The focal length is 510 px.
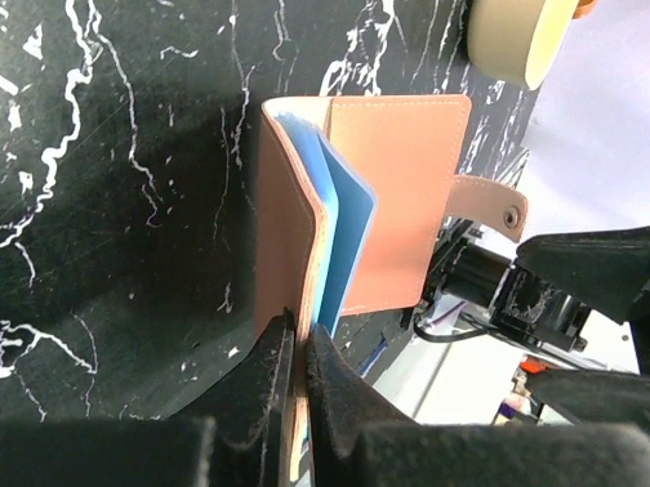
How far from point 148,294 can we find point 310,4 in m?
0.113

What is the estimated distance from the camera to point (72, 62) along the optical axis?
11.0 centimetres

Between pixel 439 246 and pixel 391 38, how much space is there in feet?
1.025

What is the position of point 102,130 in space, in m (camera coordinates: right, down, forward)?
(-0.055, -0.028, 0.123)

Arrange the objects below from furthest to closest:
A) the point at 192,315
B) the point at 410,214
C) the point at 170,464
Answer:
the point at 410,214 > the point at 192,315 > the point at 170,464

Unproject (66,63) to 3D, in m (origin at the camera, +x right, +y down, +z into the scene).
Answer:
(-0.057, -0.039, 0.109)

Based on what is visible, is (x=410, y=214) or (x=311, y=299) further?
(x=410, y=214)

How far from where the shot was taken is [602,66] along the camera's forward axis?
2.157 ft

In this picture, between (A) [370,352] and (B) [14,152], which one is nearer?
(B) [14,152]

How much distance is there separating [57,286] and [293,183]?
0.221 ft

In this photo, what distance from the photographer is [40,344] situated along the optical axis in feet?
0.431

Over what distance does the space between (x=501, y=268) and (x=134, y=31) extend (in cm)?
47.2

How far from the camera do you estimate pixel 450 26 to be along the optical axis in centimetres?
30.2

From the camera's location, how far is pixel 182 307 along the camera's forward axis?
18.1cm

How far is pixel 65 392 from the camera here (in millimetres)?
146

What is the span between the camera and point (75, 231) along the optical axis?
128 mm

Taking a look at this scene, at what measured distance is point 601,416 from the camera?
0.582ft

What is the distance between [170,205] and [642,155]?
2.336 ft

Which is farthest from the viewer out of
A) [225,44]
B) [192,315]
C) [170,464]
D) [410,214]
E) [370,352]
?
[370,352]

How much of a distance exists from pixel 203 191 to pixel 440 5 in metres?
0.185

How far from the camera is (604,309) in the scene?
0.236 m

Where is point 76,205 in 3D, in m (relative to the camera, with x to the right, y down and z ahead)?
(-0.063, -0.010, 0.125)

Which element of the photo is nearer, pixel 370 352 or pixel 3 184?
pixel 3 184
